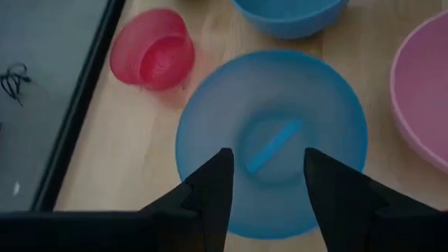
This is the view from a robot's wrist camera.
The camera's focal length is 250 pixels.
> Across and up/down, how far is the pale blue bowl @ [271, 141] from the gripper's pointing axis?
It's 14 millimetres right and 66 millimetres down.
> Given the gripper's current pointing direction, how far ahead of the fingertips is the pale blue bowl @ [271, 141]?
Still 154 millimetres.
